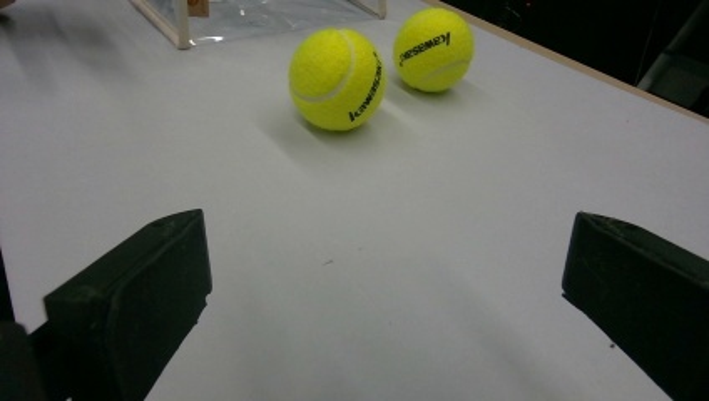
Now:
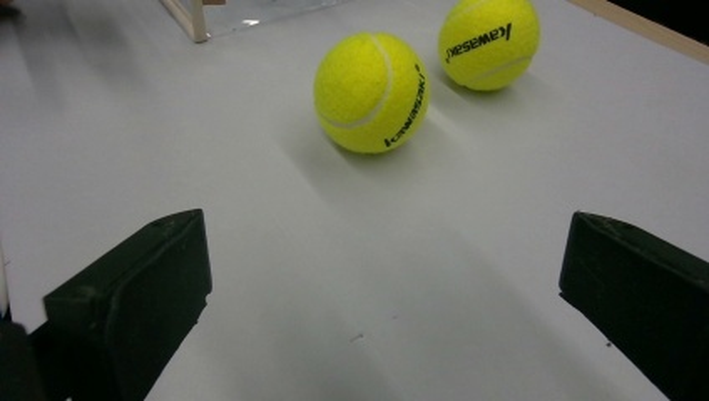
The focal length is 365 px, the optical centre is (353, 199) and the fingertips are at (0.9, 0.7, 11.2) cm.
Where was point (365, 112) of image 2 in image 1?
[333, 86]
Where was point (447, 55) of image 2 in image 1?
[400, 60]
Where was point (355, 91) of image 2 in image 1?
[324, 67]
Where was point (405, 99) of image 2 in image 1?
[366, 77]
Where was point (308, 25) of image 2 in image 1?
[281, 41]
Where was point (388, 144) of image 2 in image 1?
[352, 119]
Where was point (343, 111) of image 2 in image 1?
[314, 85]
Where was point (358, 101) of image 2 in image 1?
[327, 75]
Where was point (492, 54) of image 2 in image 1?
[436, 56]
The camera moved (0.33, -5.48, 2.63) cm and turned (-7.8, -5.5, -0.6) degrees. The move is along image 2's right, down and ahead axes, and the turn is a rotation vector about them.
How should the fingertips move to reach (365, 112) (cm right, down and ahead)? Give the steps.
In image 1: (333, 86)
Lens distortion: small
With the camera's turn undone = (333, 86) rotated by (7.8, 5.5, 0.6) degrees = (370, 29)
Parallax in y = 29 - 112 = -83 px
Pixels from centre = 29 - 199 = -170 px
Depth = (focal length × move down - pixels from centre × move ahead) / parallax = (365 × (-5.48) - (-170) × 2.63) / (-83) = (-2000.2 - (-447.1)) / (-83) = -1553.1 / (-83) = 18.7 cm
Right of the camera = (x - centre x) × depth / focal length = (365 - 353) × 18.7 / 365 = 0.6 cm
Down from the camera = (y - centre y) × depth / focal length = (112 - 199) × 18.7 / 365 = -4.5 cm
Offset = (right, down, depth) - fingertips = (0.6, -4.5, 18.7) - (0.9, 0.7, 11.2) = (-0.3, -5.2, 7.5) cm
Would the fingertips close on that exact spot? no
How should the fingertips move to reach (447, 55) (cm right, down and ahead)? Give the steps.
In image 1: (400, 60)
Lens distortion: small
With the camera's turn undone = (400, 60) rotated by (7.8, 5.5, 0.6) degrees = (442, -3)
Parallax in y = -3 - 55 = -58 px
Pixels from centre = -3 - 199 = -202 px
Depth = (focal length × move down - pixels from centre × move ahead) / parallax = (365 × (-5.48) - (-202) × 2.63) / (-58) = (-2000.2 - (-531.26)) / (-58) = -1468.94 / (-58) = 25.3 cm
Right of the camera = (x - centre x) × depth / focal length = (447 - 353) × 25.3 / 365 = 6.5 cm
Down from the camera = (y - centre y) × depth / focal length = (55 - 199) × 25.3 / 365 = -10.0 cm
Offset = (right, down, depth) - fingertips = (6.5, -10.0, 25.3) - (0.9, 0.7, 11.2) = (5.6, -10.7, 14.1) cm
Would the fingertips close on that exact spot? no
